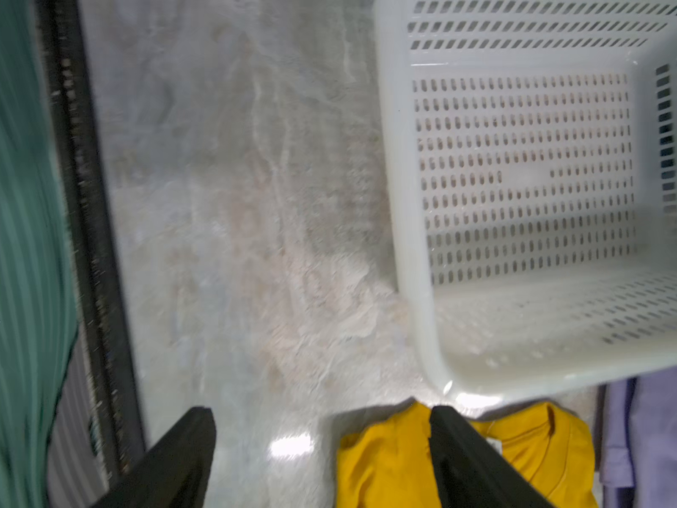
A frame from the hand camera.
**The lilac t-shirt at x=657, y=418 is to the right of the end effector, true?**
yes

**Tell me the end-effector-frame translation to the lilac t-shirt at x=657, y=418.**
right: 33.7cm / down: 17.8cm / forward: 12.2cm

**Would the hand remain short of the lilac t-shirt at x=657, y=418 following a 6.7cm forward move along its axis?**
yes

